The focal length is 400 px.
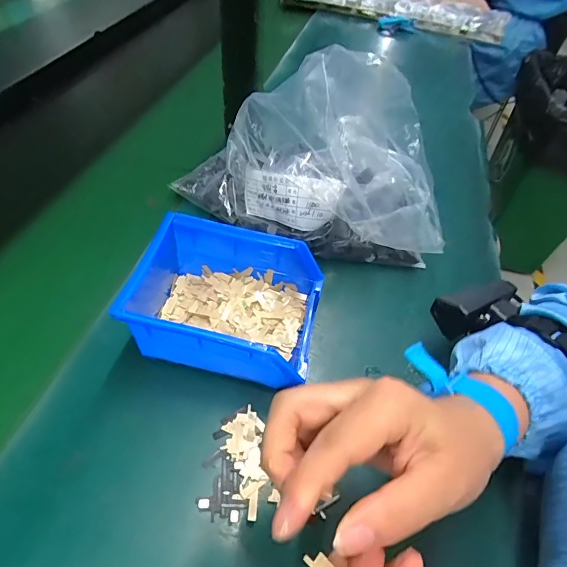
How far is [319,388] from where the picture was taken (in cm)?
20.0

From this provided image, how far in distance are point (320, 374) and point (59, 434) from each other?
195 millimetres

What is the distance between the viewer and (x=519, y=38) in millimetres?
1204

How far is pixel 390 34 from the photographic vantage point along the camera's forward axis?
908 mm

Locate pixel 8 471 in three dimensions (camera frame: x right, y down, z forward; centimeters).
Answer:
(-17.6, 12.0, 25.7)

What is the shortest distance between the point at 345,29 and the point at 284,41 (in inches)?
6.98

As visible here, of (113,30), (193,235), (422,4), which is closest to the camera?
(193,235)

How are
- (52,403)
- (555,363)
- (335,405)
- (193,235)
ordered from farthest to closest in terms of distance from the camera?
(193,235) > (52,403) > (555,363) > (335,405)

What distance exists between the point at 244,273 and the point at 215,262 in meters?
0.03

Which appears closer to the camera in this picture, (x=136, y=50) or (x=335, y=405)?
(x=335, y=405)

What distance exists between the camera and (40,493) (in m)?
0.26

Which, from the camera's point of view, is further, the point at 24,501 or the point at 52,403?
the point at 52,403

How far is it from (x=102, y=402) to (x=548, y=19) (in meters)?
1.53

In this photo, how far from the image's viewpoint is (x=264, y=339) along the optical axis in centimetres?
33.0

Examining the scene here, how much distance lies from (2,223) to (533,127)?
4.282 feet

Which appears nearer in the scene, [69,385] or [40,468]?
[40,468]

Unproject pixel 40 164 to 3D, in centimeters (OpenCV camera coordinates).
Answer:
(-47.8, -23.3, 79.2)

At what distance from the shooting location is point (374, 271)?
1.385ft

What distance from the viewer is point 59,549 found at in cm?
24.3

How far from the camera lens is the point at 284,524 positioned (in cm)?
15.3

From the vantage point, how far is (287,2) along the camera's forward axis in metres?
0.97

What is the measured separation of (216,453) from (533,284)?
4.813 ft

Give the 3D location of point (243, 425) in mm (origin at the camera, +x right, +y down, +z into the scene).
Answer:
(-30, 106, 299)
